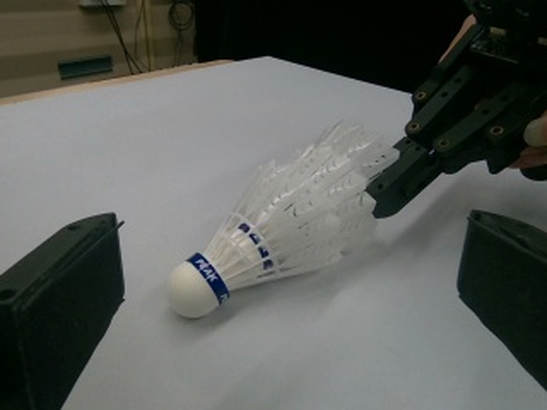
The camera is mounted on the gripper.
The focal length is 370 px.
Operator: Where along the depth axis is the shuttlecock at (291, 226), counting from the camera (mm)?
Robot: roughly 170 millimetres
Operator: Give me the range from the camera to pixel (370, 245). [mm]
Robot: roughly 227 millimetres
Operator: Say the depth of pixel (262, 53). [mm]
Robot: roughly 1531 millimetres
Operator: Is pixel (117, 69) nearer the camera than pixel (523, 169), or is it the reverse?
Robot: pixel (523, 169)
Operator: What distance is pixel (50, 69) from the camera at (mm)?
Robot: roughly 1301 millimetres
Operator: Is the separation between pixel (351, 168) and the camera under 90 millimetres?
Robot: no
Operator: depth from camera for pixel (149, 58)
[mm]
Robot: roughly 1576 millimetres
